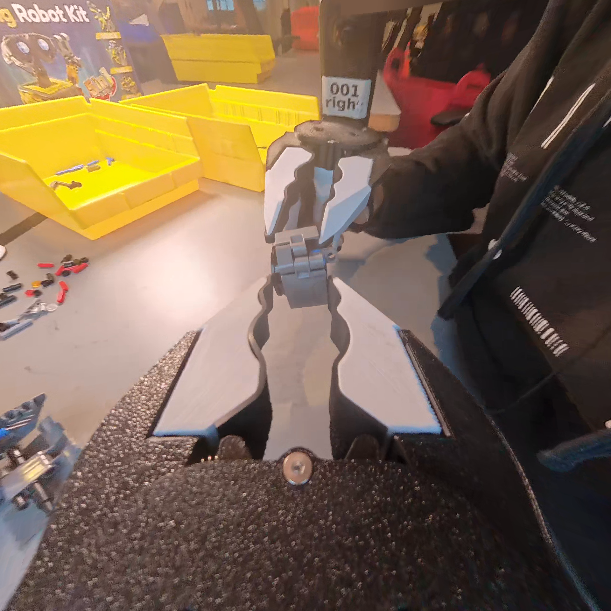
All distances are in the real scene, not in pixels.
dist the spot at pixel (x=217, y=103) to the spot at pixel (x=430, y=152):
509 mm.
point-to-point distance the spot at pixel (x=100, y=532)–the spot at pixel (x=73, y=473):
20 mm.
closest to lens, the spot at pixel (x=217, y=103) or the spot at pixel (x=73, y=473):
The spot at pixel (x=73, y=473).
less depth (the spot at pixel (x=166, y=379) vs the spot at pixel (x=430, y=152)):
The spot at pixel (x=166, y=379).
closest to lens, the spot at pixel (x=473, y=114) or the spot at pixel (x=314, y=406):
The spot at pixel (x=314, y=406).
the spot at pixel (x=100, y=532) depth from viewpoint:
45 mm.
